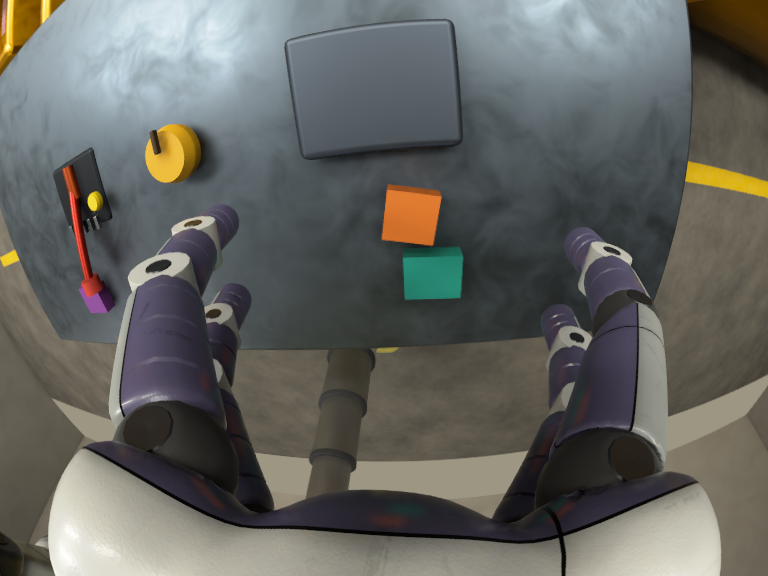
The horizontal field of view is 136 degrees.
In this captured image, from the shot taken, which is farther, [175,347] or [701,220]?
[701,220]

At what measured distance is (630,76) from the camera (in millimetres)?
213

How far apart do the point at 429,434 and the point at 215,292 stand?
194.8 cm

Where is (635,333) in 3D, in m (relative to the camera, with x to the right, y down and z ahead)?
(0.077, 0.014, 0.077)

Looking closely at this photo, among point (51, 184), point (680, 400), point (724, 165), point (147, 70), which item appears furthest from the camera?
point (680, 400)

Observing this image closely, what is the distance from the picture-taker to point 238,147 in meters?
0.285

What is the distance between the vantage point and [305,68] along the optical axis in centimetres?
22.8

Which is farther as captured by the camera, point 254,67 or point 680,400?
point 680,400

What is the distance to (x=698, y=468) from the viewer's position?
2.011m

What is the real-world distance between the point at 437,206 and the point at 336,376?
0.780 meters

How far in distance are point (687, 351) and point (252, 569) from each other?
8.790 feet

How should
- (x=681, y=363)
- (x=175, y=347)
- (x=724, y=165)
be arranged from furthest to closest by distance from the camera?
1. (x=681, y=363)
2. (x=724, y=165)
3. (x=175, y=347)

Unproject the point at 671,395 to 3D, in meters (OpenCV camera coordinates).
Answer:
(2.355, 0.881, 1.796)

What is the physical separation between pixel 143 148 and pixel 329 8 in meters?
0.259

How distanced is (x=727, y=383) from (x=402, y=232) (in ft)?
12.454

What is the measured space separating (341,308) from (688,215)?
1.760 meters

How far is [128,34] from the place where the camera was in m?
0.203

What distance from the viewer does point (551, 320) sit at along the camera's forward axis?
0.197 meters

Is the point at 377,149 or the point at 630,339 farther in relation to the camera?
the point at 377,149

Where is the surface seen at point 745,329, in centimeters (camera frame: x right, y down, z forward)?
(296.4, 34.0, 142.0)

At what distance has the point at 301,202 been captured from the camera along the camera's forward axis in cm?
31.6

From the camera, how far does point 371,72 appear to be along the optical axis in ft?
0.753

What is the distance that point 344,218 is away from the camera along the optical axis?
323 mm
